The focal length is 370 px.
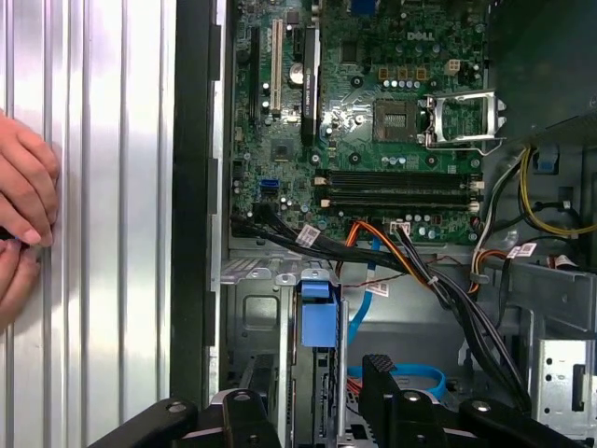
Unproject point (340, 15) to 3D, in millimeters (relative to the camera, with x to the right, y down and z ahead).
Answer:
(43, -209, 362)

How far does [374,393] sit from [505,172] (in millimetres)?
309

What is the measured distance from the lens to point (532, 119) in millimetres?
299

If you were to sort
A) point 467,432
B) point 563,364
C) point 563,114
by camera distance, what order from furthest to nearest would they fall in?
1. point 563,114
2. point 563,364
3. point 467,432

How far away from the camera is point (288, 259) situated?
33.0cm

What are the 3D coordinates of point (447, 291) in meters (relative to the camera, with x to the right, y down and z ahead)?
(0.126, 0.053, 0.309)

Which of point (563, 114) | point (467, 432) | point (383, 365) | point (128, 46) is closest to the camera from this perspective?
point (467, 432)

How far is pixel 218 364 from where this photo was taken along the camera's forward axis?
0.22 m

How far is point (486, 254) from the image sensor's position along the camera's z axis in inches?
13.53

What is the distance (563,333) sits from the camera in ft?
0.81

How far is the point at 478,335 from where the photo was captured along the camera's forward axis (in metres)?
0.27

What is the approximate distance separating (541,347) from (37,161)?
446 millimetres

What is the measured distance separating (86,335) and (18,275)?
8.9 cm

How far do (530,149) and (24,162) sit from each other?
0.48 metres

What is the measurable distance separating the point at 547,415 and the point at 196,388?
0.689 feet

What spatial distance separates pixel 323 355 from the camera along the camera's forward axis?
231mm

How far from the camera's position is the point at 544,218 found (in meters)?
0.37

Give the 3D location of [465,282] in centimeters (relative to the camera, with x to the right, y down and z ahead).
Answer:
(17.1, 5.5, 37.3)

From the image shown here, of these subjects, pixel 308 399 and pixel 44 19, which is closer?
pixel 308 399

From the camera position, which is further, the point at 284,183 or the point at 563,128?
the point at 284,183

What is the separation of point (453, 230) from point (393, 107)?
135 mm

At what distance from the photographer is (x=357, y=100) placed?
14.30 inches
